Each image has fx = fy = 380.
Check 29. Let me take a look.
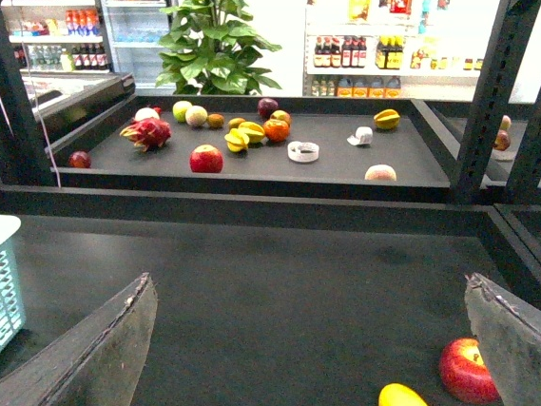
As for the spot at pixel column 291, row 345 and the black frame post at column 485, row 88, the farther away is the black frame post at column 485, row 88.
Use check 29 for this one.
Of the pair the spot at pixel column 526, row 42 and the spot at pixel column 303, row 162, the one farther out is the spot at pixel column 303, row 162.
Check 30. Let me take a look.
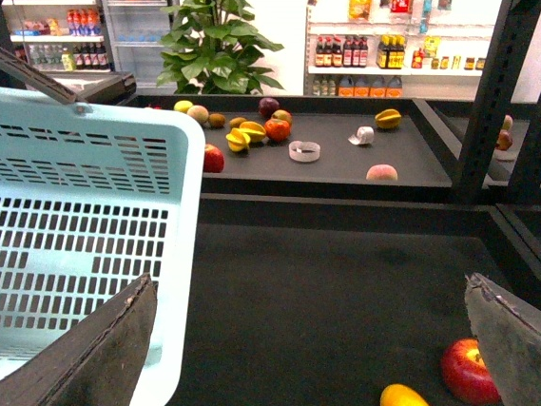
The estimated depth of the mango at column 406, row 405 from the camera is 18.3 inches.
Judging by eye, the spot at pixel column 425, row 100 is 59.2 inches from the camera.
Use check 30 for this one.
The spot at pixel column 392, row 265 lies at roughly 29.3 inches from the camera.
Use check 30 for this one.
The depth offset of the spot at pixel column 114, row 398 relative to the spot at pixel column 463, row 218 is -28.6 inches.
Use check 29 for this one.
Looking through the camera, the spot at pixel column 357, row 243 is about 32.0 inches away.
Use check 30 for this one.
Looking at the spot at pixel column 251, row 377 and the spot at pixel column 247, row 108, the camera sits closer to the spot at pixel column 251, row 377.
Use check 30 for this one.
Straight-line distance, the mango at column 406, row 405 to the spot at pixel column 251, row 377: 8.4 inches.
